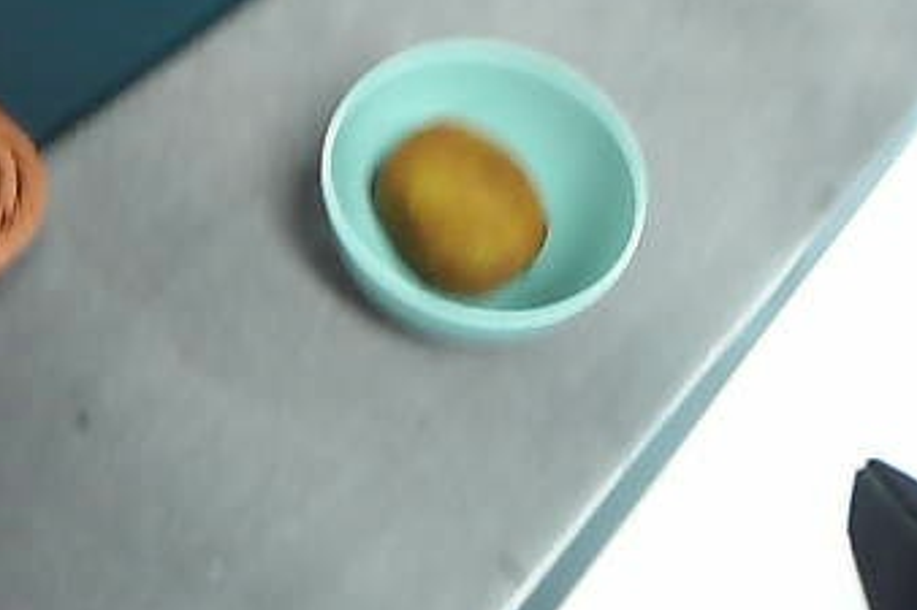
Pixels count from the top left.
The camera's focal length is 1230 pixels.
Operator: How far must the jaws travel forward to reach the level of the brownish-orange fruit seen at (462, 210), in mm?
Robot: 323 mm
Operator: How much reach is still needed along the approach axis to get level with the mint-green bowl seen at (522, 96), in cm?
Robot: 37.4 cm
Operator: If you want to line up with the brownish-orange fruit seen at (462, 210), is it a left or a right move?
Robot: Right
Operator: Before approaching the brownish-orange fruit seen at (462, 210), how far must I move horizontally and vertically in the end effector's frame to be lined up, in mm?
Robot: Right 22 mm, then down 91 mm
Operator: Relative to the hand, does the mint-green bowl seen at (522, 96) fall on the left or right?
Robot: Right
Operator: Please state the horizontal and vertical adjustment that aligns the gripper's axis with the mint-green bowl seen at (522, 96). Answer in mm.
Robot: Right 48 mm, then down 61 mm
